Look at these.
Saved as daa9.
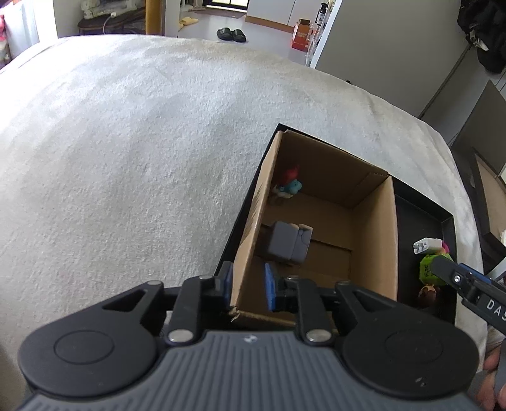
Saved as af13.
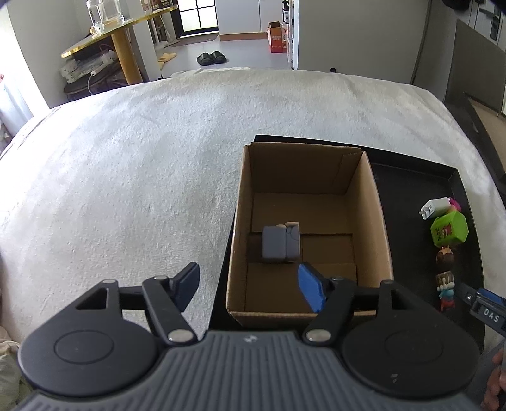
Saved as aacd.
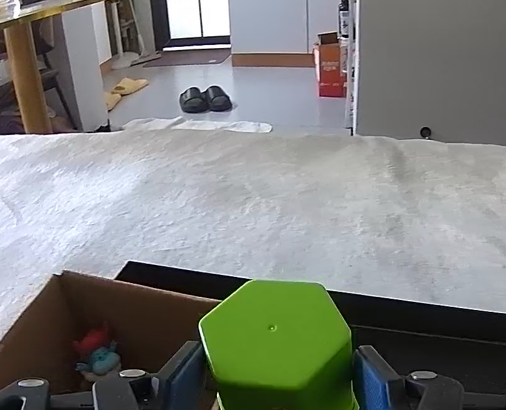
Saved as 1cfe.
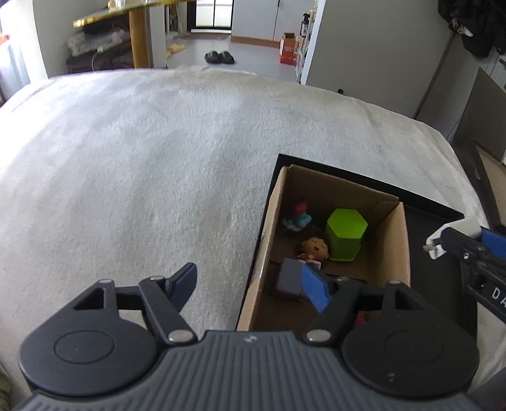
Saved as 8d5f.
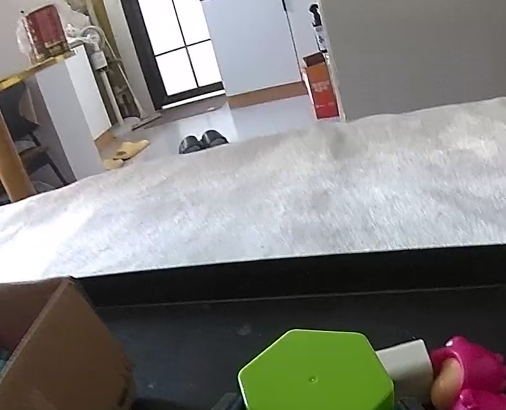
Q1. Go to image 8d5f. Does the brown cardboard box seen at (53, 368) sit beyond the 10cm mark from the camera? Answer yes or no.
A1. yes

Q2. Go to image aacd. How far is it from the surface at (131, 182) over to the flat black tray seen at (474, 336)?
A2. about 48.0cm

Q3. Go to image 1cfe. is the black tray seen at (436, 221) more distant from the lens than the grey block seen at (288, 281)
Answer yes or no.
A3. yes

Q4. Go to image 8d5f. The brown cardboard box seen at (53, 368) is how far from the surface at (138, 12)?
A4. about 329.6cm

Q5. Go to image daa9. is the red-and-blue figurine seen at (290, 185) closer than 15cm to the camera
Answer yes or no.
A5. no

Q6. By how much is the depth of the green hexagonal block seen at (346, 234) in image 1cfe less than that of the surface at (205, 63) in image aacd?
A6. 263.4cm

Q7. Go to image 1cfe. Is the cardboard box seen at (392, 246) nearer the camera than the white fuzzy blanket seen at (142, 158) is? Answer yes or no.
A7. yes

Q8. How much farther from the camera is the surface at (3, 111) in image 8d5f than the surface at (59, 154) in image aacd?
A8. 79.9cm

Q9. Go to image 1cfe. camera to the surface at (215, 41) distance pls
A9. about 211.4cm

